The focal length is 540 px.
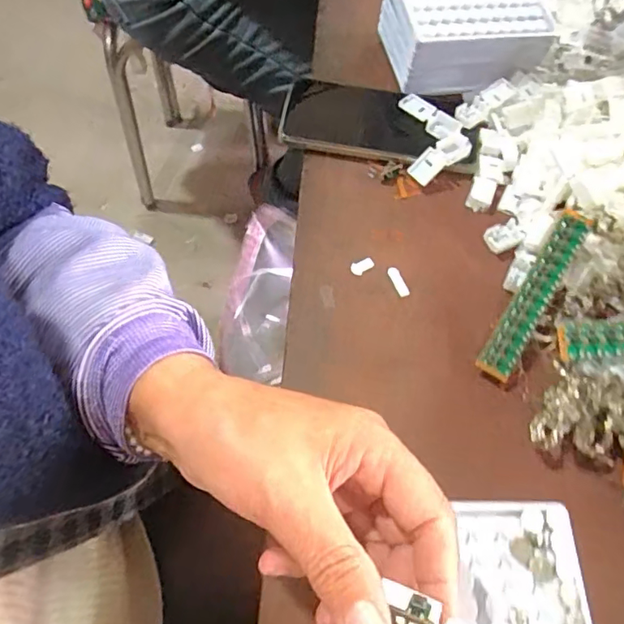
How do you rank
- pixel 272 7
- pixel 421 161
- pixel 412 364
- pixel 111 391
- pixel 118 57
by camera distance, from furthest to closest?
1. pixel 118 57
2. pixel 272 7
3. pixel 421 161
4. pixel 412 364
5. pixel 111 391

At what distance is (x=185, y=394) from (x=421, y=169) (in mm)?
279

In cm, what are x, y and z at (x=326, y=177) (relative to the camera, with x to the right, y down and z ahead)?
(1.3, -11.1, 43.3)

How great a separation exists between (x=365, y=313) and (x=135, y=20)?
25.80 inches

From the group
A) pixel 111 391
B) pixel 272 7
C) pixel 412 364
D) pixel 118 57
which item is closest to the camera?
pixel 111 391

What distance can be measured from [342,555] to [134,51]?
0.987 meters

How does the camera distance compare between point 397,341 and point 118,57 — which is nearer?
point 397,341

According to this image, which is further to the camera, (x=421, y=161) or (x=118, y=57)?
(x=118, y=57)

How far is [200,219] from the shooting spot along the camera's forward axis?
4.261 ft

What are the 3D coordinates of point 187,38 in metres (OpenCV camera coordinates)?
(-0.187, -0.414, 0.795)

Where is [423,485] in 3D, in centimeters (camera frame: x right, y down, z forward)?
(4.7, 7.1, 22.6)

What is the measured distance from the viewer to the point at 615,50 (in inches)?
16.06

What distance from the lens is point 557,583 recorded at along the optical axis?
0.280 metres

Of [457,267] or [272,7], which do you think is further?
[272,7]

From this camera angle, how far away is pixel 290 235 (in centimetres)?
89.8

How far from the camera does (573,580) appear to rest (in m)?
0.282

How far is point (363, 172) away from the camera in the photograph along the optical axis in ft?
1.434

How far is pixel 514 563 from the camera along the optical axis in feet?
0.944

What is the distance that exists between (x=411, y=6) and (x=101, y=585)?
0.484 metres

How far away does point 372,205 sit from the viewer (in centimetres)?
41.8

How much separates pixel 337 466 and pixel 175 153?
141.6cm

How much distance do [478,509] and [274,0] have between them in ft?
2.315

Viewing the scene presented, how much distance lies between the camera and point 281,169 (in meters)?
1.071
